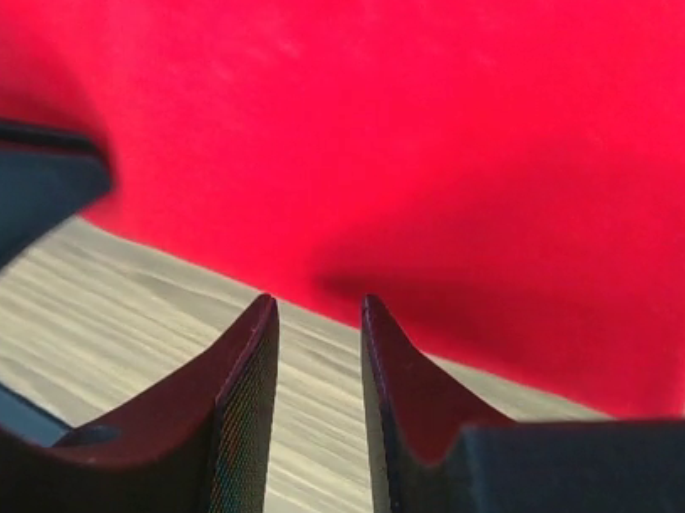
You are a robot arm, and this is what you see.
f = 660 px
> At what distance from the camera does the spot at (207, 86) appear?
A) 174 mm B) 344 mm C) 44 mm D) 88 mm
A) 174 mm
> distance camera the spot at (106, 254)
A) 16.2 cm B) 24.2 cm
B) 24.2 cm
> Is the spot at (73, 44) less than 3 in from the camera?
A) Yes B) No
B) No
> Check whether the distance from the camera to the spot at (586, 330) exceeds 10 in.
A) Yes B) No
B) No
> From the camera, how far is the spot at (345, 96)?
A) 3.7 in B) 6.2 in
B) 6.2 in
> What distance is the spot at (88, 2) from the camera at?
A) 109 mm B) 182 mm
B) 182 mm
